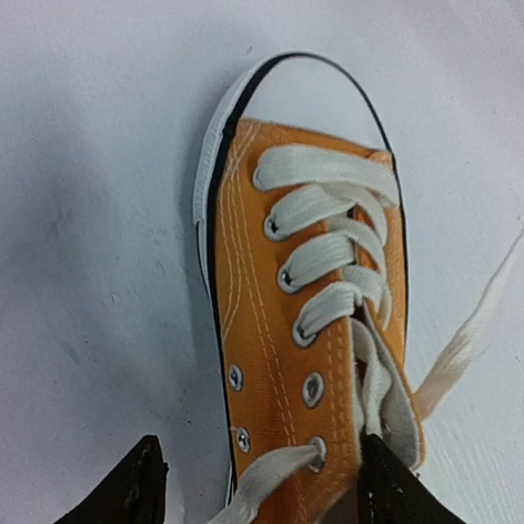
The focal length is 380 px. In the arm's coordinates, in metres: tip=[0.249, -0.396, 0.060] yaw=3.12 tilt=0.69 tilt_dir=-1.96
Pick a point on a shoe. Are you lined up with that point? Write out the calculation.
Shoe: pixel (300, 219)
Going straight down, the gripper lands at: (266, 451)
Error right in the image ≈ 0.011 m
Error up in the image ≈ 0.065 m
Image right, in the arm's axes = (cos(yaw), sin(yaw)) = (cos(3.12), sin(3.12)) = (-1.000, 0.022)
Image up, in the arm's axes = (-sin(yaw), cos(yaw)) = (-0.022, -1.000)
Move = error right × image right + error up × image up = 0.011 × (-1.000, 0.022) + 0.065 × (-0.022, -1.000) = (-0.012, -0.065) m
Target = tip + move = (0.249, -0.396) + (-0.012, -0.065) = (0.237, -0.461) m
Distance to move = √((-0.012)² + (-0.065)²) = 0.066 m
Lined up (within 0.02 m)? 0.066 ≥ 0.02, so no
